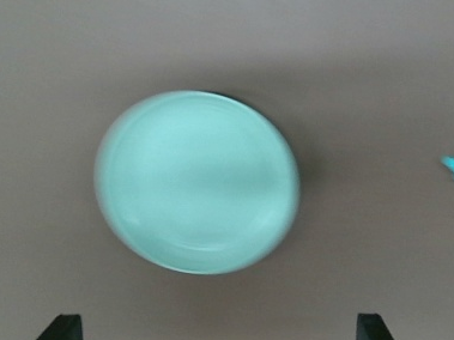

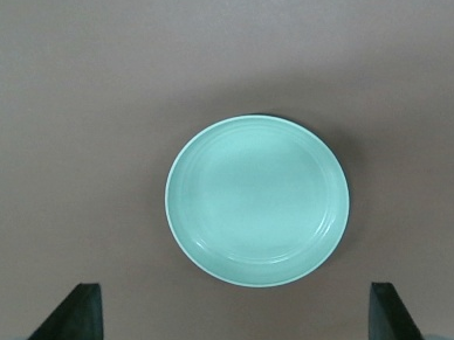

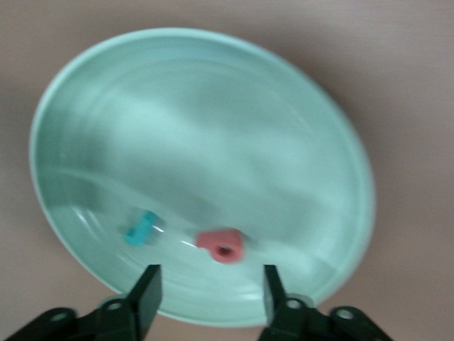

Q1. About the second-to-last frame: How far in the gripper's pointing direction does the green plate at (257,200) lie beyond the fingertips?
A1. approx. 33.5 cm

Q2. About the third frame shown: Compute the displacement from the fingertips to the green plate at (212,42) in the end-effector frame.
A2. right 0.3 cm, up 12.3 cm and back 3.3 cm

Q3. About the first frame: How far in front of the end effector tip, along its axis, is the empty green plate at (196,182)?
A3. approx. 32.2 cm

